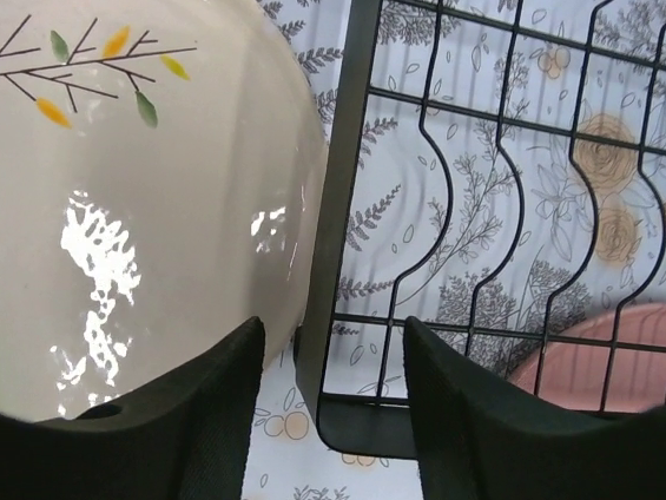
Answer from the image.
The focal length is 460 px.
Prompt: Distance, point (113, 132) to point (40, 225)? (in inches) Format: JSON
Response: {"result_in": 2}

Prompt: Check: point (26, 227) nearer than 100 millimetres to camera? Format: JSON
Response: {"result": false}

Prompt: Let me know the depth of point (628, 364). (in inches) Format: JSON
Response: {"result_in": 9}

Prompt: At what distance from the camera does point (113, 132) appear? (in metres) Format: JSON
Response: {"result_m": 0.18}

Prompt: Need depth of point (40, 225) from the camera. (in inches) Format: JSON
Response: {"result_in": 7}

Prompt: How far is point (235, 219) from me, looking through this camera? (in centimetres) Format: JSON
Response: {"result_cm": 19}

